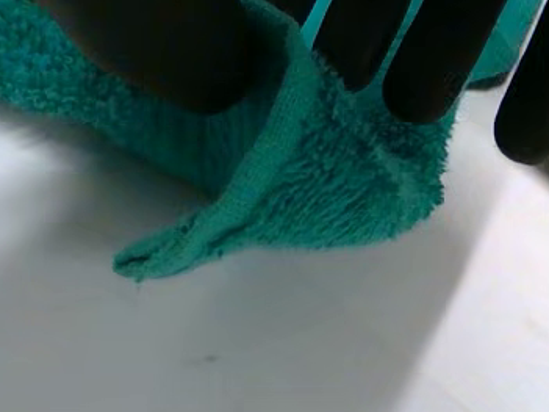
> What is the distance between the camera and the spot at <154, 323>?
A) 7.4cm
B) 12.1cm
B
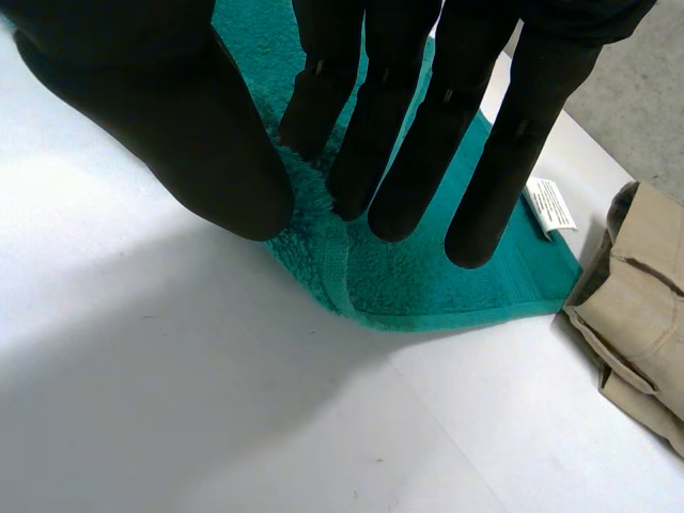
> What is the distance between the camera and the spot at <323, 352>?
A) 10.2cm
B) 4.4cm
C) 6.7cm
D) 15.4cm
D
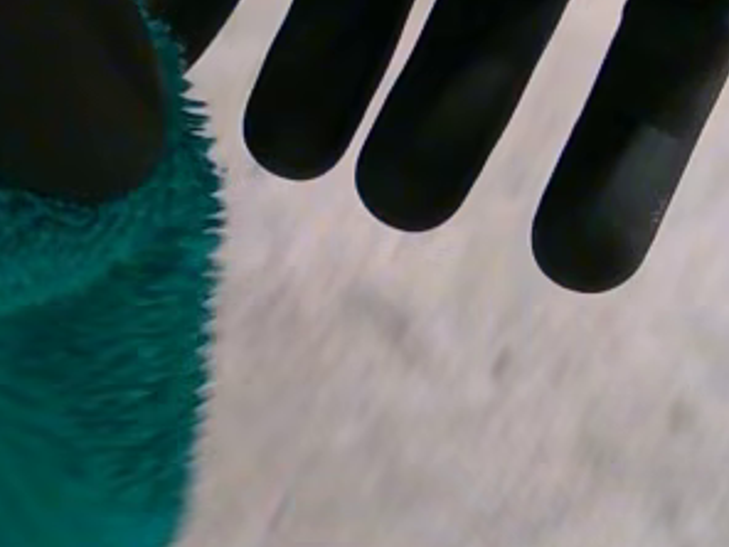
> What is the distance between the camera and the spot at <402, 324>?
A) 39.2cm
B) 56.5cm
B
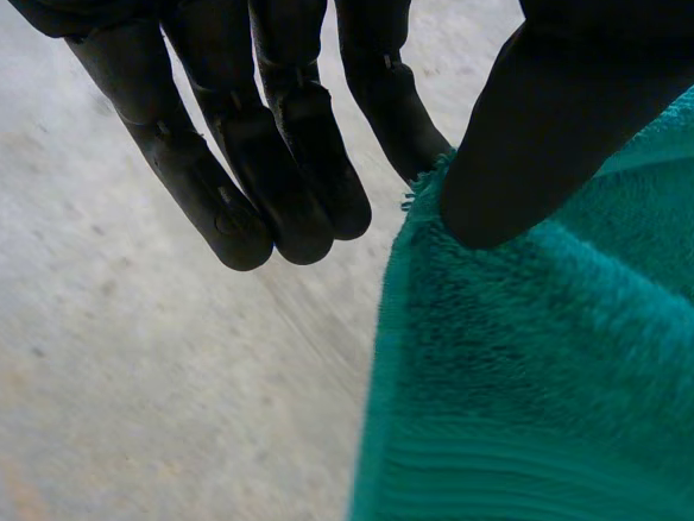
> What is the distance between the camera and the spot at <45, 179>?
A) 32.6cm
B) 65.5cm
B
